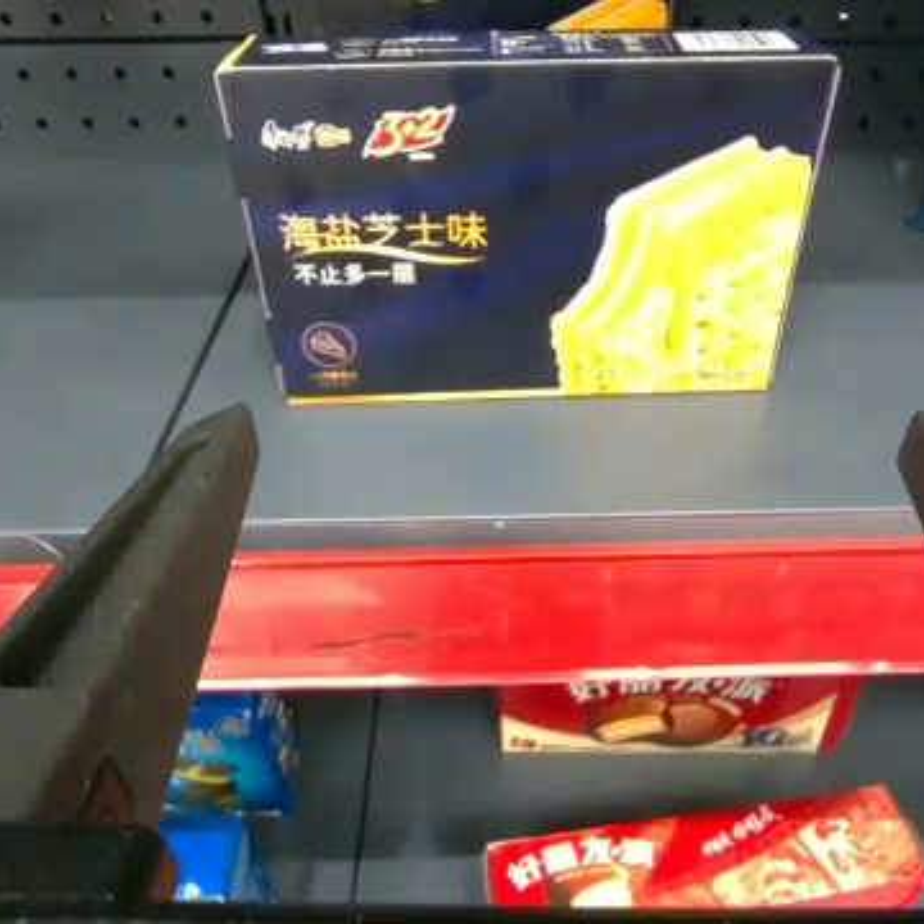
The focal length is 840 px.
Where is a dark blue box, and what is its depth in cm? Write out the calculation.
Pixel: (542, 219)
Opposite edges: (246, 222), (808, 206)
Span in the image = sqrt((808 - 246)**2 + (222 - 206)**2) = 562 px
Physical span ~ 15.6 cm
Distance from the camera = focal length * physical span / span in the image = 840 * 15.6 / 562 = 23.3 cm
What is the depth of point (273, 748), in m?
0.549
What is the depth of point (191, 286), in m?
0.335
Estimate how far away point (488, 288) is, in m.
0.246
